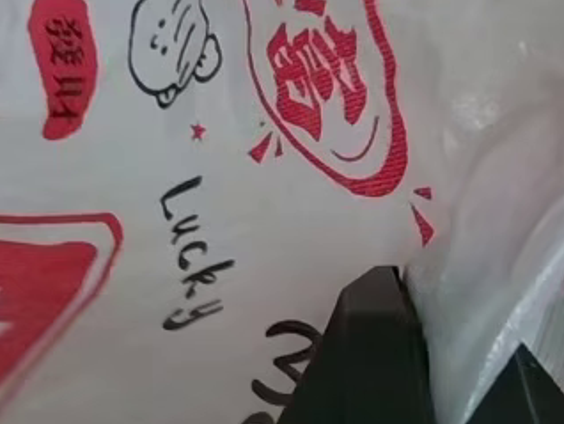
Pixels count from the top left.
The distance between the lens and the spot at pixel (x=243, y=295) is 12.1cm.
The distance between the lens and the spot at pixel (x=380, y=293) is 7.8cm.
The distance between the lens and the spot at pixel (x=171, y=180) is 14.1cm.
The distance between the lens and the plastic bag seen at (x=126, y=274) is 13.4cm.
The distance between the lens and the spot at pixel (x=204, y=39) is 14.7cm.
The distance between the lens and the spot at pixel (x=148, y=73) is 15.8cm.
